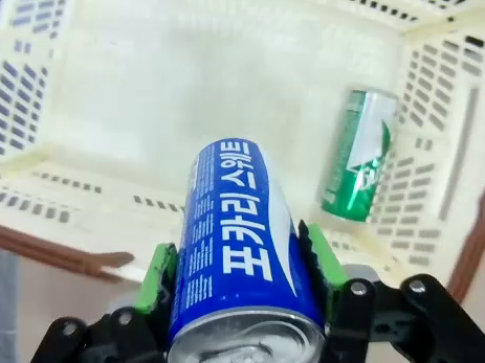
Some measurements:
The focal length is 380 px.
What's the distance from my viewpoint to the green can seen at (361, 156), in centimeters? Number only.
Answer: 35.2
